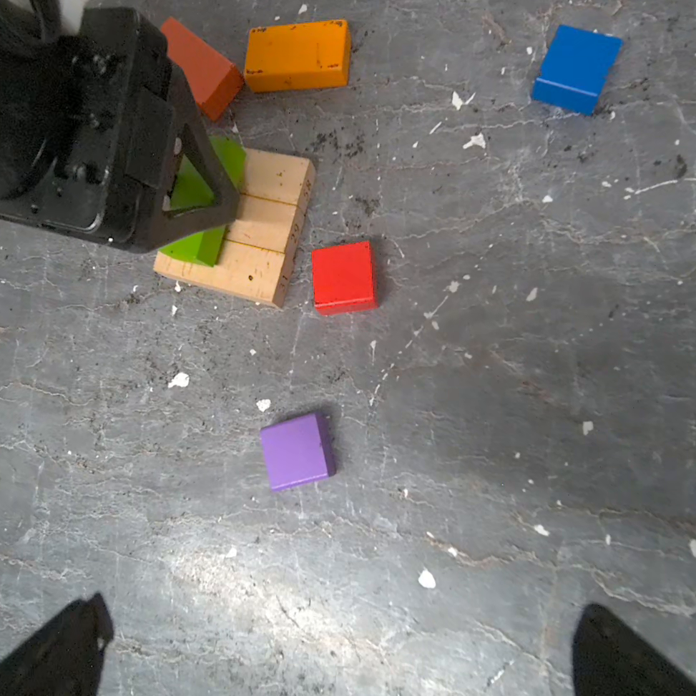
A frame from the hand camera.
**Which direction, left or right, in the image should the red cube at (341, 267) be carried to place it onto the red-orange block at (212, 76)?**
left

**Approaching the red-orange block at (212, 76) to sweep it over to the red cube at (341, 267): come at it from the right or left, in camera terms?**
left

